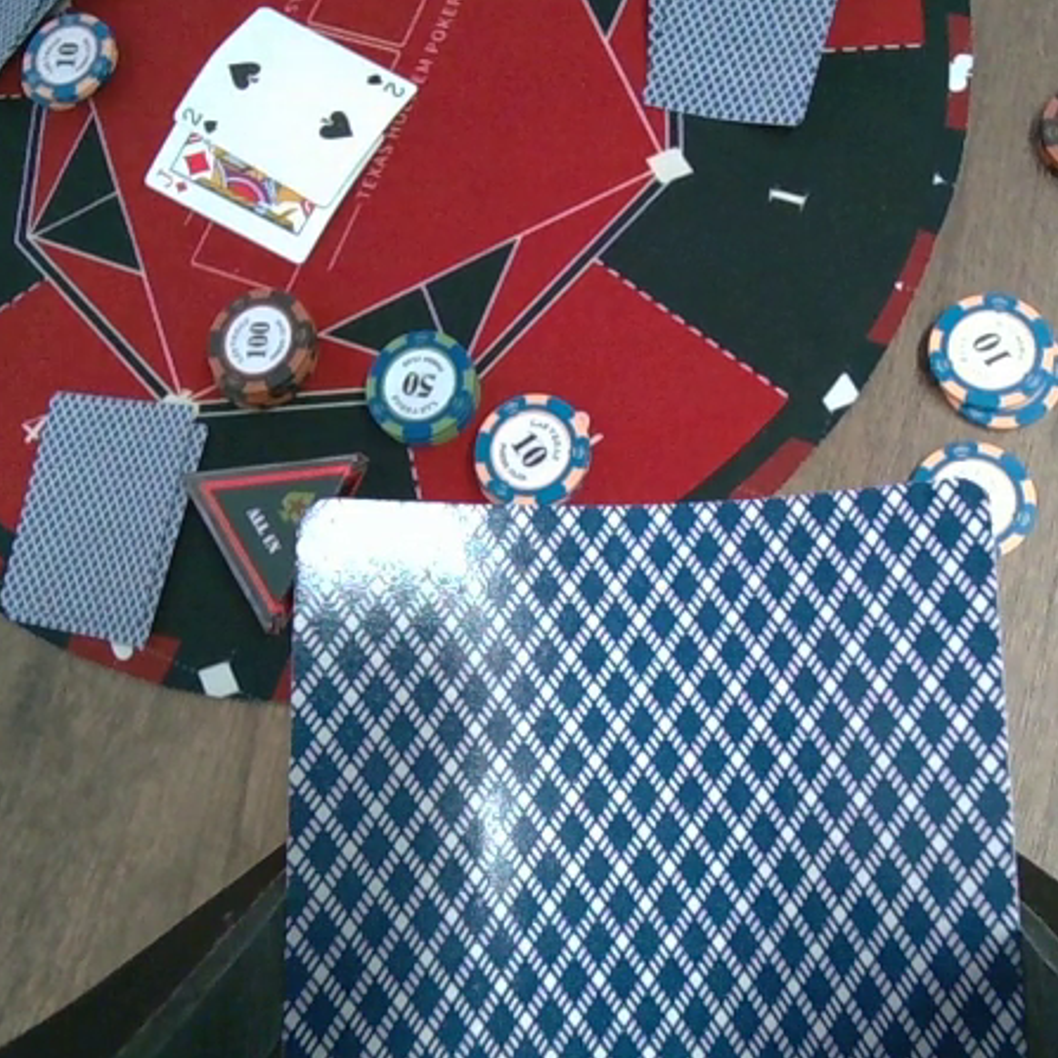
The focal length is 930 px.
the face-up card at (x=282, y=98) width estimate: 5.9 cm.
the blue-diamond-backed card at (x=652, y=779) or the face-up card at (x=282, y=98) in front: The blue-diamond-backed card.
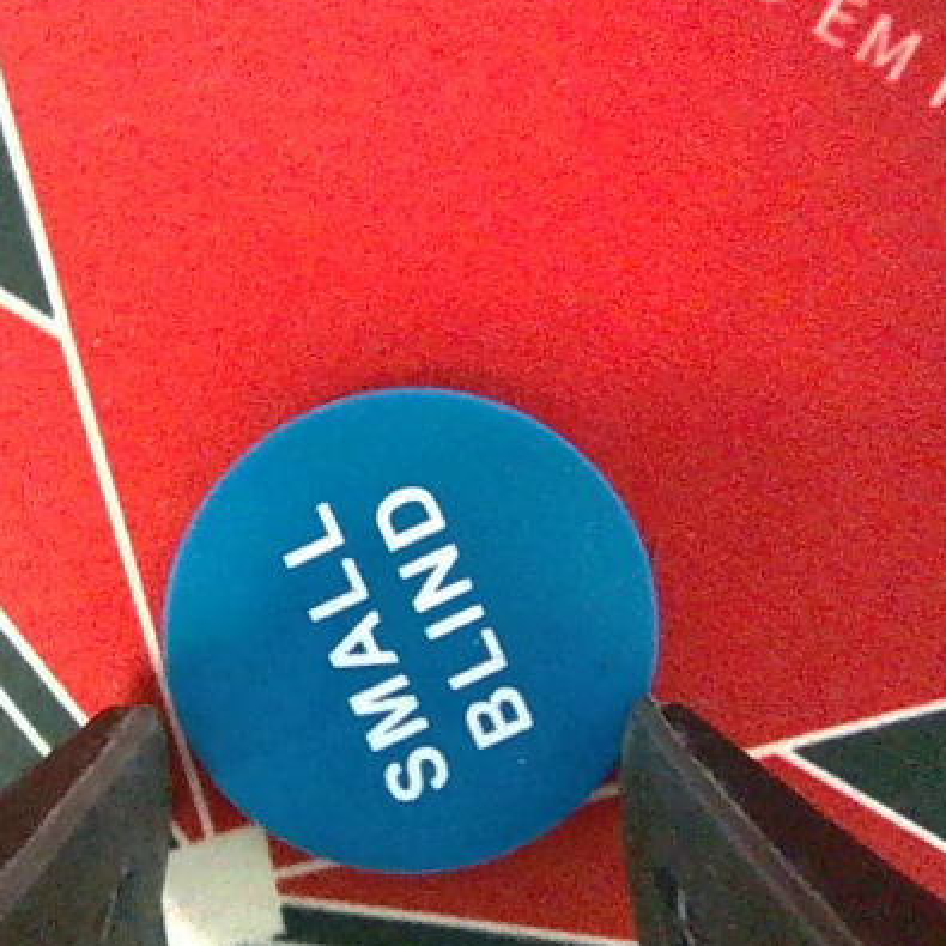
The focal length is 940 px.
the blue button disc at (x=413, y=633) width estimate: 4.8 cm.
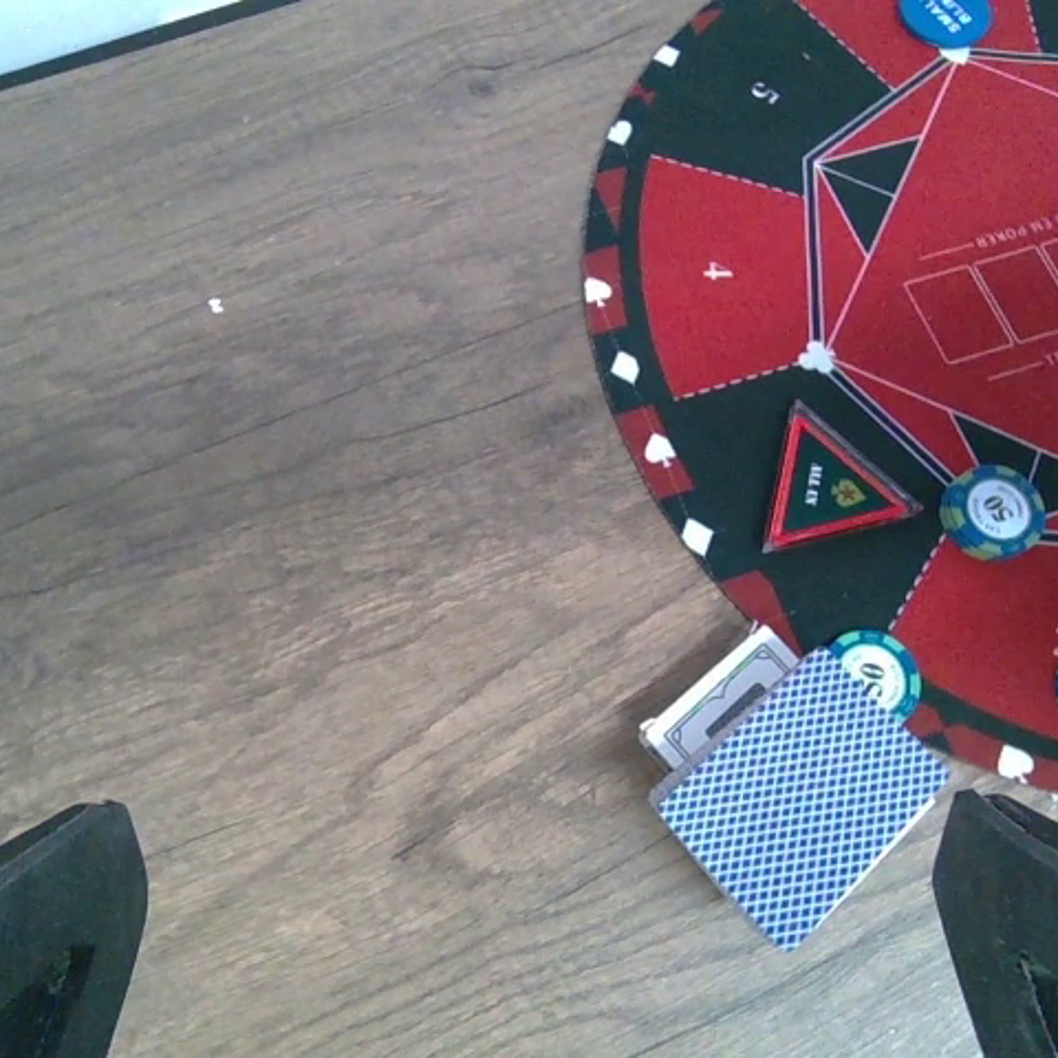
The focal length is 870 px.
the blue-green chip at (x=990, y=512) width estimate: 4.3 cm.
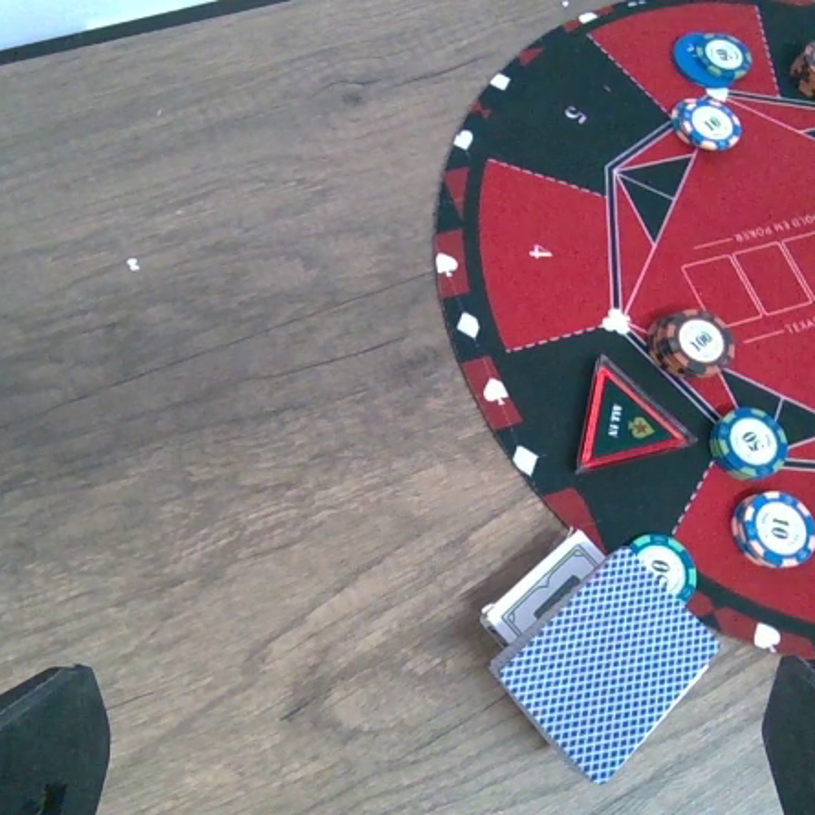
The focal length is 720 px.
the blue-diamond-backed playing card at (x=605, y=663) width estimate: 8.5 cm.
